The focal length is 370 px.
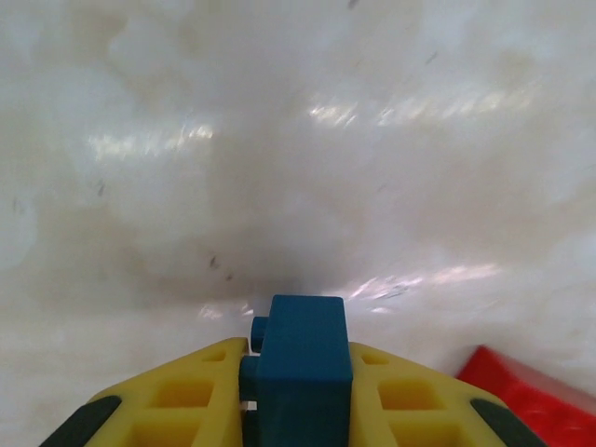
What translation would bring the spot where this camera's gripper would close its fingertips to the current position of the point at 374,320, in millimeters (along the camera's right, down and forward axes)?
(26, -3, 26)

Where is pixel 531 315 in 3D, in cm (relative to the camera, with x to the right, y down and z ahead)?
(8.3, 3.1, 12.6)

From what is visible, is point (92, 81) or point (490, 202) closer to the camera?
point (92, 81)

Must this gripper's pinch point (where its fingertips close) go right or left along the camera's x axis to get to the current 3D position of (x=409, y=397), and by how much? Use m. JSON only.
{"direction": "right", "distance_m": 0.022}

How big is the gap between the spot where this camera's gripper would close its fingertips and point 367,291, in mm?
35

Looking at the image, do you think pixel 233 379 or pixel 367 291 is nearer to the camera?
pixel 233 379

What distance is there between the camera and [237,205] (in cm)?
10.4

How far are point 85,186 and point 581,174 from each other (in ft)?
0.479

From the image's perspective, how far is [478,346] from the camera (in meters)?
0.128

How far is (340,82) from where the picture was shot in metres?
0.097

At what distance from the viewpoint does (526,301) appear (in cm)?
12.4

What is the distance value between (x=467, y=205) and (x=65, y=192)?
0.115 m

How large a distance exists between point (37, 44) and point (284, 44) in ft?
0.195

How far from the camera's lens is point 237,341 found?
89 mm

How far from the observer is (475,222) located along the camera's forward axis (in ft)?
0.370

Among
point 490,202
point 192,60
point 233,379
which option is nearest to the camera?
point 233,379

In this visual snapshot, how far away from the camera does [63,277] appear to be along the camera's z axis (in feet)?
0.345

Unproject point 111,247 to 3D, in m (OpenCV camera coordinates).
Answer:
(-0.051, 0.006, 0.104)

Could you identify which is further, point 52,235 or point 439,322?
point 439,322

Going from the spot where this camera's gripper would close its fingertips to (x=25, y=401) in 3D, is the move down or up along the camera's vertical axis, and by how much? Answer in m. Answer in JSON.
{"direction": "down", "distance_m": 0.022}

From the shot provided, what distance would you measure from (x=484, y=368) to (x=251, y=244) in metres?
0.089

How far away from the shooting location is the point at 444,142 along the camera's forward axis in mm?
104

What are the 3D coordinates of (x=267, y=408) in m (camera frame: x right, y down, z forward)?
(-0.005, 0.037, 0.075)

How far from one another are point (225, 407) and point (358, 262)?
0.064m

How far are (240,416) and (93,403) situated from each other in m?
0.027

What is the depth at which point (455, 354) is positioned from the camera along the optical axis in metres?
0.128

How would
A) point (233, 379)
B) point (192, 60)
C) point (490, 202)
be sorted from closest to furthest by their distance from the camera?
point (233, 379) → point (192, 60) → point (490, 202)
